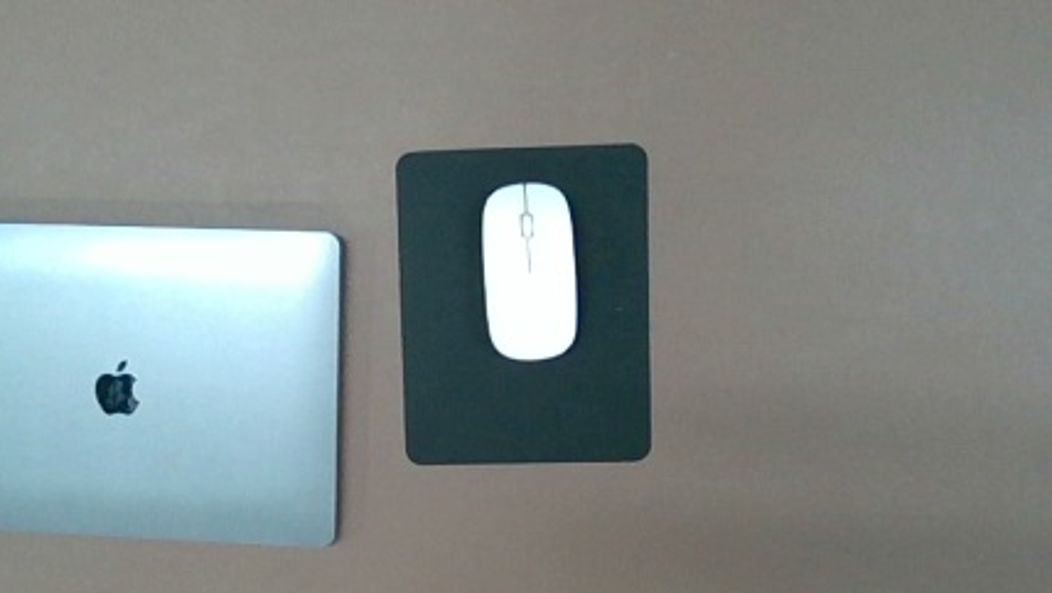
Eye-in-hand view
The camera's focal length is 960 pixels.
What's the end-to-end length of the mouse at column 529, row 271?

11.3 centimetres.

